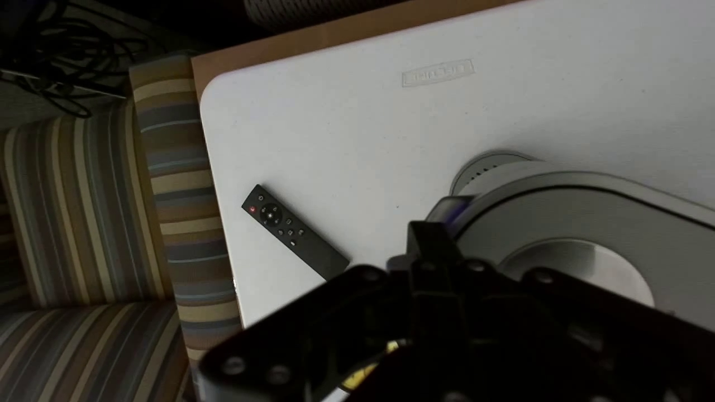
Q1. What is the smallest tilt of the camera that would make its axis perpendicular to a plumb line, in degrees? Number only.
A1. 74

